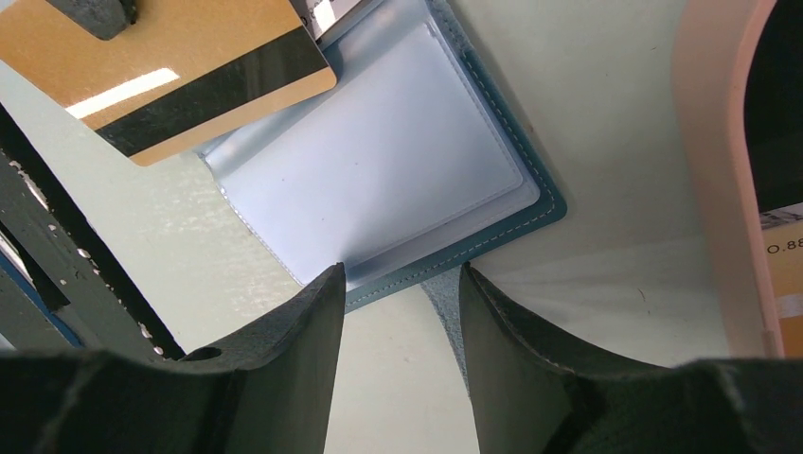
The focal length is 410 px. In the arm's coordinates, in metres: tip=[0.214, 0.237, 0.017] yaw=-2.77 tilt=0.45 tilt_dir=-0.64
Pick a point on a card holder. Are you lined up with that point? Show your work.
Card holder: pixel (385, 179)
Spot straight below the gripper: (400, 273)
Error right in the picture ≈ -0.005 m
Error up in the picture ≈ 0.037 m
Picture right, in the arm's axes = (cos(yaw), sin(yaw)) = (cos(-2.77), sin(-2.77)) = (-0.932, -0.363)
Picture up, in the arm's axes = (-sin(yaw), cos(yaw)) = (0.363, -0.932)
Move = error right × picture right + error up × picture up = -0.005 × (-0.932, -0.363) + 0.037 × (0.363, -0.932) = (0.018, -0.033) m
Goal = tip + move = (0.214, 0.237) + (0.018, -0.033) = (0.232, 0.204) m
Length of the move = √(0.018² + (-0.033)²) = 0.038 m
Lined up (within 0.02 m)? 0.038 ≥ 0.02, so no
